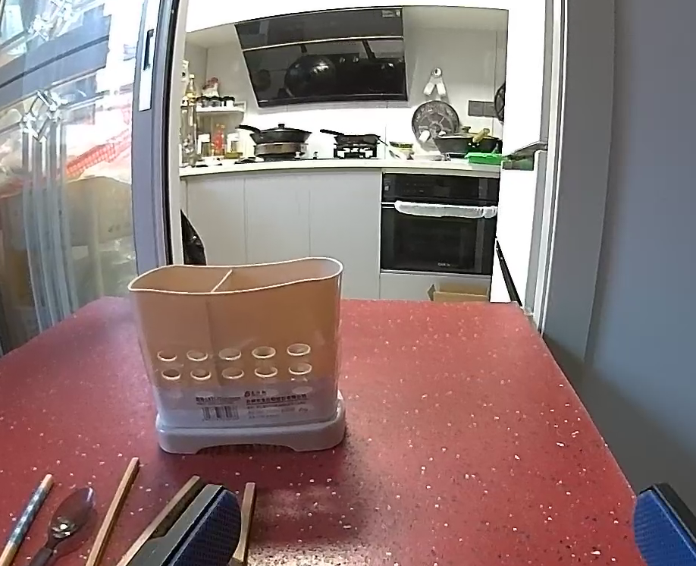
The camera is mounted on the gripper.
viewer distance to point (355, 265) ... 2.192 m.
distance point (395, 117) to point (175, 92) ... 1.757 m.
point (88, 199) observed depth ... 0.886 m.
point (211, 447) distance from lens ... 0.343 m.
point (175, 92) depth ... 0.864 m.
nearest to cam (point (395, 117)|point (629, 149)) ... Point (629, 149).
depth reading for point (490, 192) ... 1.962 m.
